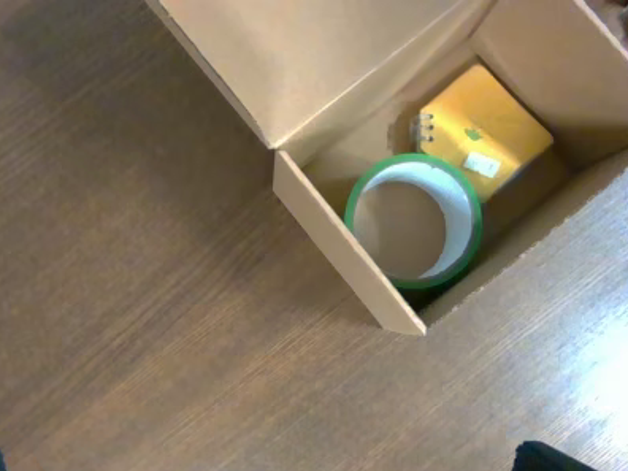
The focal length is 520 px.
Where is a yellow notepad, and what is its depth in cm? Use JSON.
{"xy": [481, 134], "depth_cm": 36.0}
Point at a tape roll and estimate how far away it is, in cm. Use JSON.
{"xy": [417, 168], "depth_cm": 34.8}
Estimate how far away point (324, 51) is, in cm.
29.4
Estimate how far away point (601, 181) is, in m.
0.302
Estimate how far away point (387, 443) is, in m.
0.381
